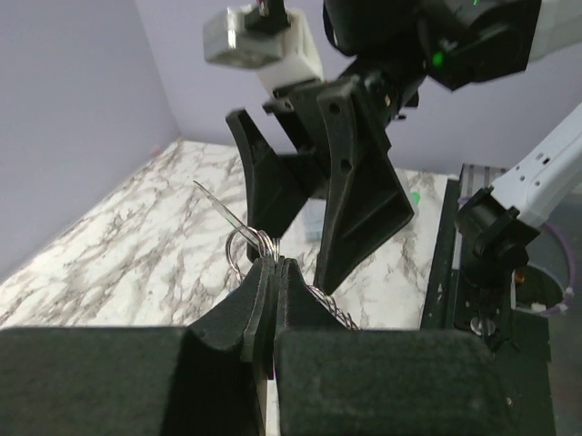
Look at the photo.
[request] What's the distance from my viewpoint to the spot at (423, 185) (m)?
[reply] About 0.727m
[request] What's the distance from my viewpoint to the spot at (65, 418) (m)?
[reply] About 0.029m
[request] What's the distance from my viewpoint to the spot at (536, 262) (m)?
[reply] About 0.553m
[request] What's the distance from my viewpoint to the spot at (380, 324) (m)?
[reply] About 0.503m
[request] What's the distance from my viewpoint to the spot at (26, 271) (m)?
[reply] About 0.657m
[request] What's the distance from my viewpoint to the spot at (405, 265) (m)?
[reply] About 0.577m
